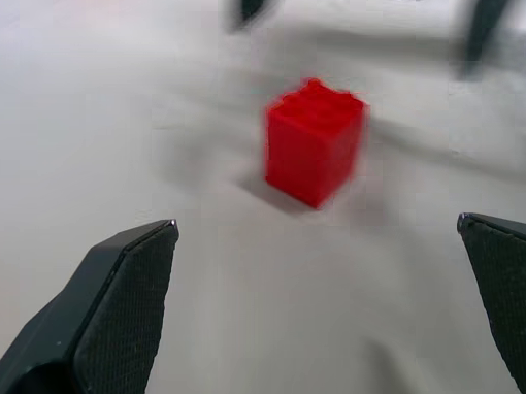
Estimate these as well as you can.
the red cube physical width: 1.7 inches.
distance camera to the red cube: 6.0 inches.
